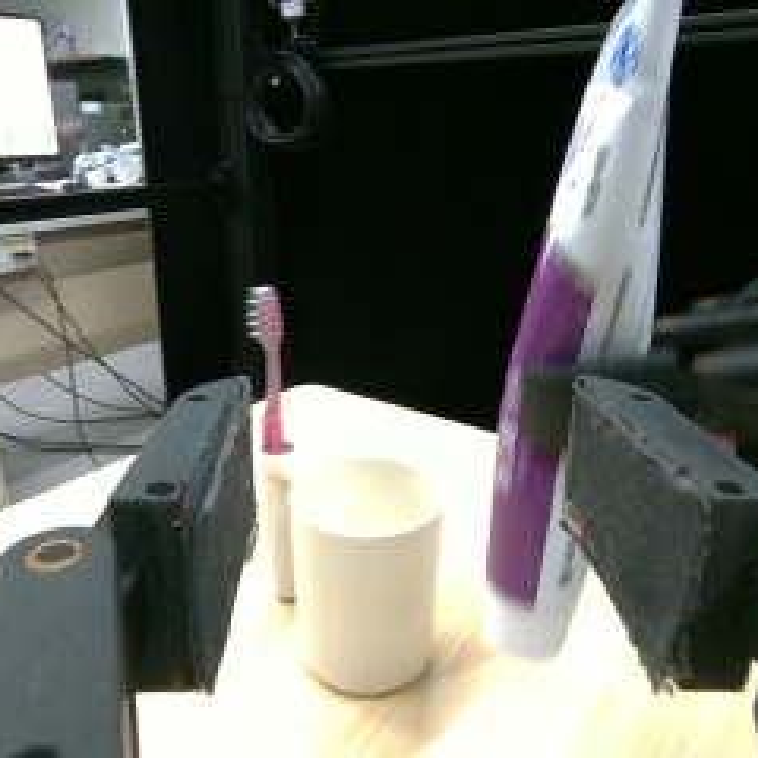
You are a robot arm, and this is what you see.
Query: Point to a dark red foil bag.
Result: Not in frame
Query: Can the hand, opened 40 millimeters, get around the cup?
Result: No
